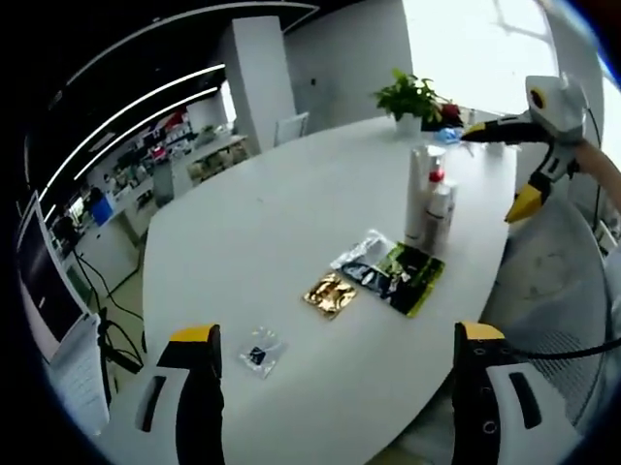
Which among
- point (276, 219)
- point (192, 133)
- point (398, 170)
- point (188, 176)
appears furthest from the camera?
point (192, 133)

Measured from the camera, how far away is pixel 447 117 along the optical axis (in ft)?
3.47

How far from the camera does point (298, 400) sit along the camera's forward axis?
189mm

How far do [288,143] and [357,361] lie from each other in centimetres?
116.9

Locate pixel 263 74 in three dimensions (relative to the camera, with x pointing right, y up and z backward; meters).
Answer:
(-0.859, 2.113, -1.905)

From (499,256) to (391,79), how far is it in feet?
8.02

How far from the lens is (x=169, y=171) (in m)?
1.40

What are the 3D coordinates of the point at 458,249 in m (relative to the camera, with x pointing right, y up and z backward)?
(0.234, -0.020, -0.323)

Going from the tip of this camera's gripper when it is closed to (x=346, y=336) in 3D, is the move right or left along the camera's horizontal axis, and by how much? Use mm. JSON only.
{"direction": "right", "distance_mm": 24}

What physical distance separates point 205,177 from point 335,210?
419.2 centimetres

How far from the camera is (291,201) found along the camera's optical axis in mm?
545

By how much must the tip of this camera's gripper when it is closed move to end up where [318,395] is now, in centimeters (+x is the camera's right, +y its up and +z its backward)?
(-1.1, -13.7, -6.8)

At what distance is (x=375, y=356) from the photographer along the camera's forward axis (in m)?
0.22

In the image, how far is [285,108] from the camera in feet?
7.92

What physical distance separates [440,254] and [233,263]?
400 millimetres

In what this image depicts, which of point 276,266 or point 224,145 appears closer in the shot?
point 276,266

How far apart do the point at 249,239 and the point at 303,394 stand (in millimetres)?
346

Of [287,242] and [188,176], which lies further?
[188,176]

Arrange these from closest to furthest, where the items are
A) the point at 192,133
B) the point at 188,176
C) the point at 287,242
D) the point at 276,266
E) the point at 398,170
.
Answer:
the point at 276,266 < the point at 287,242 < the point at 398,170 < the point at 188,176 < the point at 192,133

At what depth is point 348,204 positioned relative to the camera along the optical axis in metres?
0.48

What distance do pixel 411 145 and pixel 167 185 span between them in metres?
1.99

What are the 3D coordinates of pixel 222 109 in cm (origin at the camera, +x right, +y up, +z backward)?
(-291.2, 348.1, -419.3)

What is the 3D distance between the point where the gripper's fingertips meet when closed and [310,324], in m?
0.17

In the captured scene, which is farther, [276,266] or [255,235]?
[255,235]

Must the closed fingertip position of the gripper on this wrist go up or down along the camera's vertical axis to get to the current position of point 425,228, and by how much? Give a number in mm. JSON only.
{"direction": "up", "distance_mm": 67}

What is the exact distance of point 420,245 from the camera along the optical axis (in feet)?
1.07

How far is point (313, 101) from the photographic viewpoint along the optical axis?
8.800 ft
